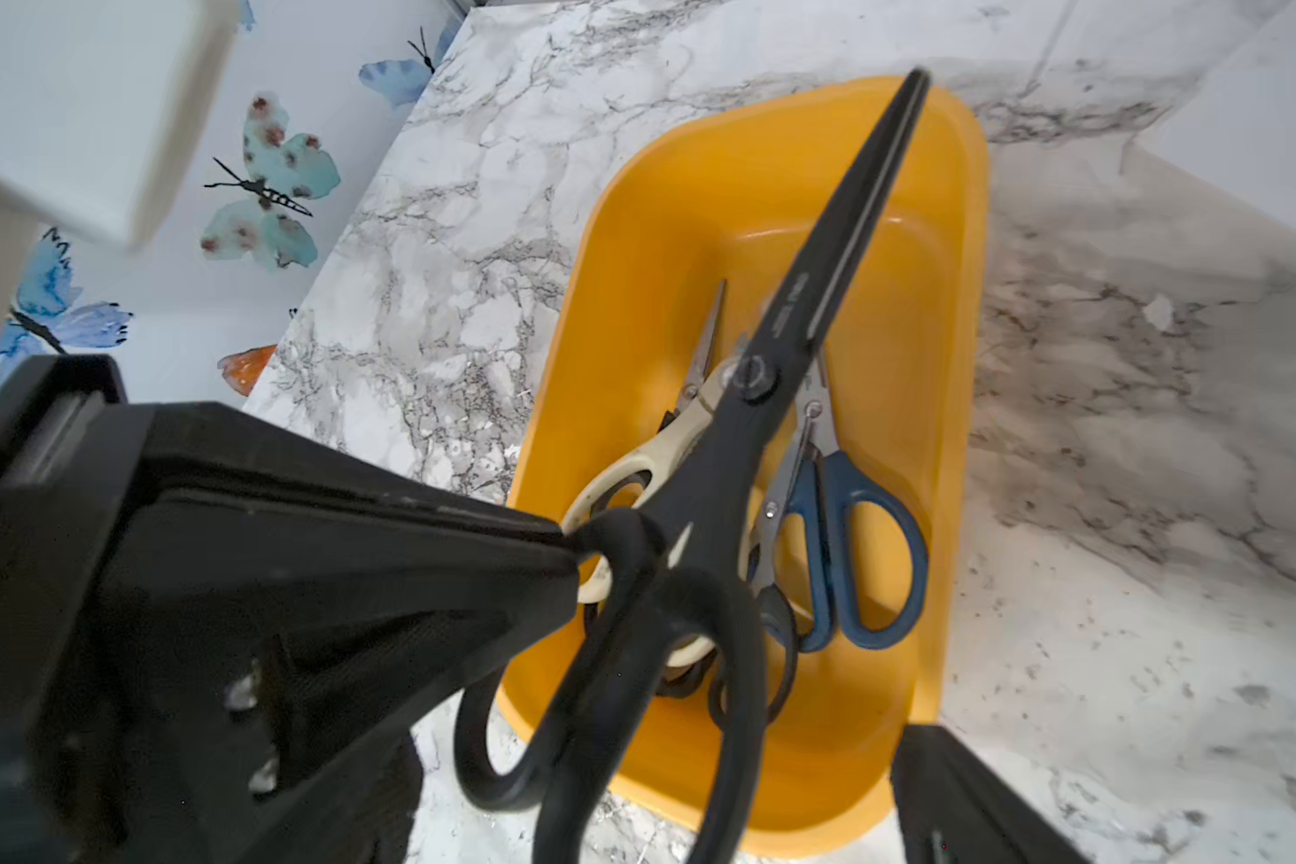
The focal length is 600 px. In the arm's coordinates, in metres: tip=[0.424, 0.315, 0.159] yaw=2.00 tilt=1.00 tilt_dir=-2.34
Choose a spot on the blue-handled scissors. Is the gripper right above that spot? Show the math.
Blue-handled scissors: pixel (831, 486)
Going straight down, the gripper lands at: (839, 752)
Error right in the picture ≈ 0.009 m
Error up in the picture ≈ 0.088 m
Picture right, in the arm's axes = (cos(yaw), sin(yaw)) = (cos(2.00), sin(2.00)) = (-0.416, 0.909)
Picture up, in the arm's axes = (-sin(yaw), cos(yaw)) = (-0.909, -0.416)
Move = error right × picture right + error up × picture up = 0.009 × (-0.416, 0.909) + 0.088 × (-0.909, -0.416) = (-0.084, -0.028) m
Target = tip + move = (0.424, 0.315) + (-0.084, -0.028) = (0.340, 0.287) m
Distance to move = √((-0.084)² + (-0.028)²) = 0.089 m
Lined up (within 0.02 m)? 0.089 ≥ 0.02, so no
